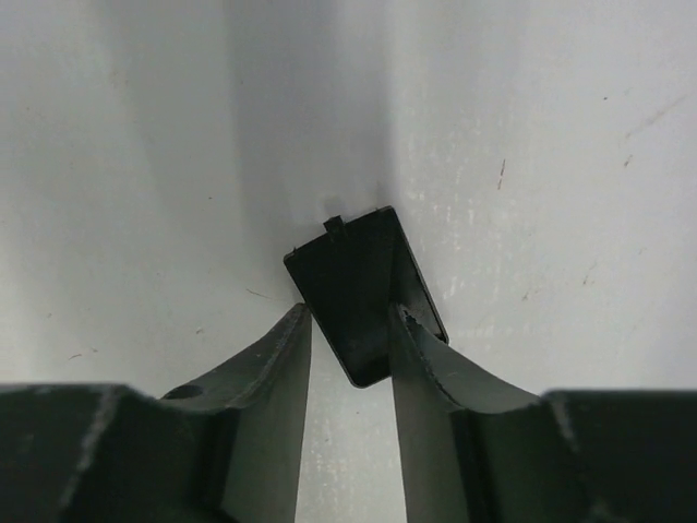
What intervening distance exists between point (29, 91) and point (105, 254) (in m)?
0.052

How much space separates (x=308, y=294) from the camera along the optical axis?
0.146 meters

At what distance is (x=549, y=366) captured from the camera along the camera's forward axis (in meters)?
0.161

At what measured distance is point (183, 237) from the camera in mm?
141

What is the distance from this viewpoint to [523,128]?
12.8 cm

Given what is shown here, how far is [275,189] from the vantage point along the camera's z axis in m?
0.135

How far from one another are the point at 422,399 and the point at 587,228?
0.309 ft

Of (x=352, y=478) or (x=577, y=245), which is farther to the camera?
(x=352, y=478)

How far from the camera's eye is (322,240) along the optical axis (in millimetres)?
140

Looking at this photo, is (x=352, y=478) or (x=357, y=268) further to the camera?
(x=352, y=478)

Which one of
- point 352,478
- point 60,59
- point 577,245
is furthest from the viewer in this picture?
point 352,478

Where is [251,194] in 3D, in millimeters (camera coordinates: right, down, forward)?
(-31, -21, 136)

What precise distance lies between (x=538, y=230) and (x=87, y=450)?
0.454 ft

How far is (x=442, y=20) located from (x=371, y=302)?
0.088 m

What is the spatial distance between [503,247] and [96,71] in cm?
13.5

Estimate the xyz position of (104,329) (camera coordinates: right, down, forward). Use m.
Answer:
(-0.088, 0.024, 0.153)

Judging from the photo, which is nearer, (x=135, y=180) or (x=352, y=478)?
(x=135, y=180)

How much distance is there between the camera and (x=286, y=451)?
99mm

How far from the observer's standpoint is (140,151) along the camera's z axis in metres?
0.130

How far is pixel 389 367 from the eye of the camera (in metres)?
0.157

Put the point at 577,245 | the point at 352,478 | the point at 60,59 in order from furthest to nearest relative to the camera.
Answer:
1. the point at 352,478
2. the point at 577,245
3. the point at 60,59

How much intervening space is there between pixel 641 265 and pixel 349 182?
4.15 inches

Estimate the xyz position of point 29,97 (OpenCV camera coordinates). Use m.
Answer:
(-0.093, -0.048, 0.124)
